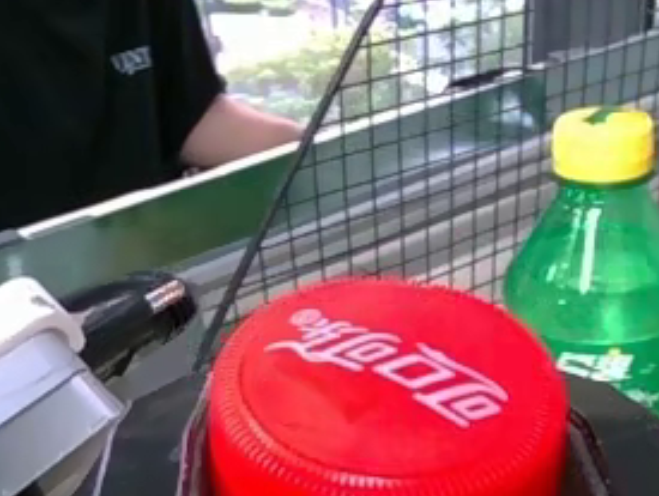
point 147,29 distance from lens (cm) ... 91
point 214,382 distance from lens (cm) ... 8
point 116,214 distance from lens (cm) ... 47
